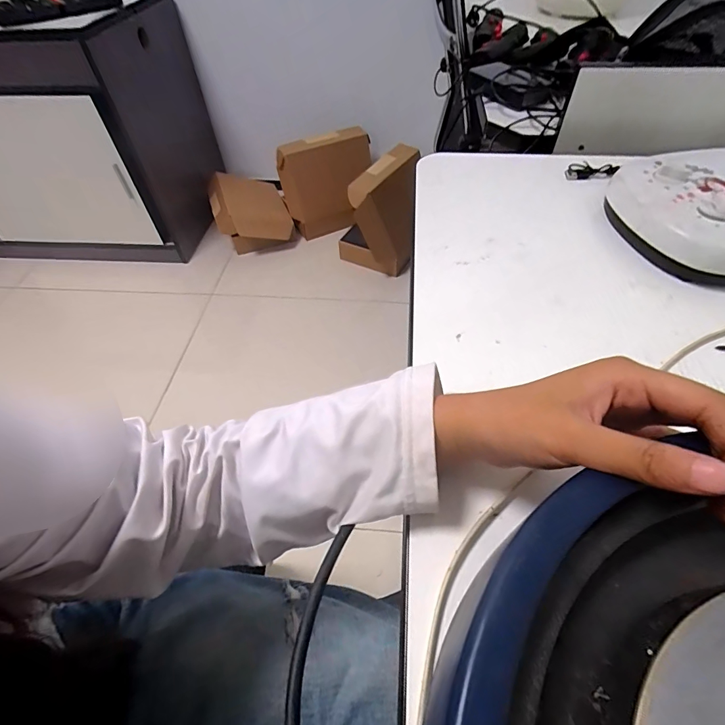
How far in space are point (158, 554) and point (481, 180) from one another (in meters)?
0.502

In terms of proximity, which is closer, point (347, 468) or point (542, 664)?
point (542, 664)

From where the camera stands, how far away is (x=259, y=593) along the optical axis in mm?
382

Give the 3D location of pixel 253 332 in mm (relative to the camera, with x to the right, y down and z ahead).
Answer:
(-397, -108, 1460)

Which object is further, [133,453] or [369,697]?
[369,697]

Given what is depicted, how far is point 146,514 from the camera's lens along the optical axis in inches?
9.25

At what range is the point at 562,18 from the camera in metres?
0.973

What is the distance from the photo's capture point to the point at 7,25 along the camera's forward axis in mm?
1039

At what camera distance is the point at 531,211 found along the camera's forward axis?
17.64 inches

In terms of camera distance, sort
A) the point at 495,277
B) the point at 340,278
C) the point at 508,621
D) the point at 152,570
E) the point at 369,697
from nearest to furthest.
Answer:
the point at 508,621 < the point at 152,570 < the point at 369,697 < the point at 495,277 < the point at 340,278

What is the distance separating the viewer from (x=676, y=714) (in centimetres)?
13.5

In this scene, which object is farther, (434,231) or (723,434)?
(434,231)

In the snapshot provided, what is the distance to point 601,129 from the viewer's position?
56.2 cm

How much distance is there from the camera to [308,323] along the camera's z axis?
4.711 feet

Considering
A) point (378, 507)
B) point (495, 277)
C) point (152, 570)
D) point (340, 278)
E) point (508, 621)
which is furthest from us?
point (340, 278)

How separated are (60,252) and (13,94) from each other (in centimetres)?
56.7

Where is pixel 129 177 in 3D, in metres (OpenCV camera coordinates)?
(-0.821, -0.653, 1.422)

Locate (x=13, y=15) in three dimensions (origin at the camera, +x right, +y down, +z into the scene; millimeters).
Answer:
(-891, -885, 1035)

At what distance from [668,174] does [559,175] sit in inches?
4.87

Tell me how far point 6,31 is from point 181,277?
780mm

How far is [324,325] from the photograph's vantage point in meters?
1.430

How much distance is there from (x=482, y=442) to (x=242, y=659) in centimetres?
27.9

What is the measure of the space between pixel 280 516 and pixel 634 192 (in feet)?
1.488
